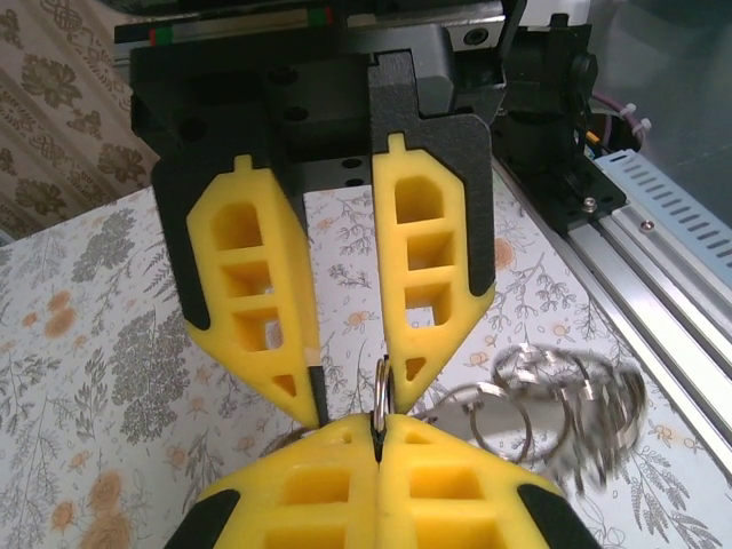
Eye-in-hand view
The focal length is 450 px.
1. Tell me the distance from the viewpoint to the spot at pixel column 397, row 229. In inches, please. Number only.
3.9
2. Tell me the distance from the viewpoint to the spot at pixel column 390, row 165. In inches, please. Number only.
3.8
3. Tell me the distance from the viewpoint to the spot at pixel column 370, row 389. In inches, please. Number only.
14.4
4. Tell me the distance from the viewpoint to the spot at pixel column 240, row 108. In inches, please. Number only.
4.0
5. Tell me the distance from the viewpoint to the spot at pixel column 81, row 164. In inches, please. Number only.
26.3
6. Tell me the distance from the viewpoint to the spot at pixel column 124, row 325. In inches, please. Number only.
19.4
